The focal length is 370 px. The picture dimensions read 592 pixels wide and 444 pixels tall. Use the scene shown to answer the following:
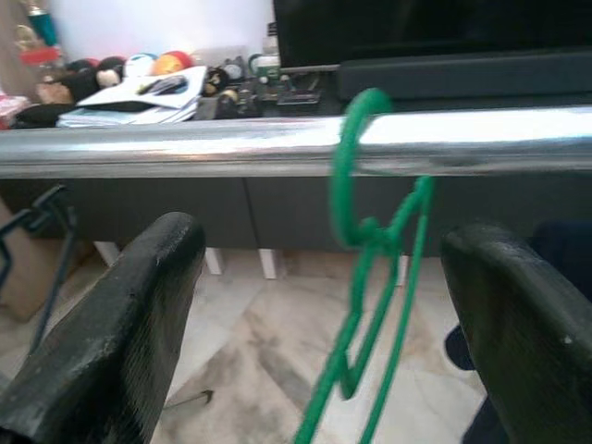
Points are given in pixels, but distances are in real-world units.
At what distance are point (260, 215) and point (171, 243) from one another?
833 mm

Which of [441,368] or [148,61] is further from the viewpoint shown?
[148,61]

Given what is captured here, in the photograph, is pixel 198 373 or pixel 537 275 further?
pixel 198 373

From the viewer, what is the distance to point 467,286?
0.287ft

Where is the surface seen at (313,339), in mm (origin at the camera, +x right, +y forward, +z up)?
(46, 1000, -307)

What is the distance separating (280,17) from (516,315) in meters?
0.939

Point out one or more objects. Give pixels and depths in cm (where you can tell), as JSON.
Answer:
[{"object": "rail", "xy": [185, 147]}, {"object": "hook", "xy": [342, 176], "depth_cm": 11.1}]

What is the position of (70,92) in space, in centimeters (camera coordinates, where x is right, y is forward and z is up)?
(-63.9, 104.8, 37.7)

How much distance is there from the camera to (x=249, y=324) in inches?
41.84

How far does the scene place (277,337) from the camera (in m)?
1.018

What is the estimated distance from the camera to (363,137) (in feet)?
0.365

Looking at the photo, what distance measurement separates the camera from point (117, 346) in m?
0.057

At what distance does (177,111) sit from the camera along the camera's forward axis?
855 millimetres

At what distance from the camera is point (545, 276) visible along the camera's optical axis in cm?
6.9

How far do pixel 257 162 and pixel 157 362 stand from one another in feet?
0.277

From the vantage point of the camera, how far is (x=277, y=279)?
1186mm

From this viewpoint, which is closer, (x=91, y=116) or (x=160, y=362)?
(x=160, y=362)

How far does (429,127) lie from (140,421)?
0.340ft
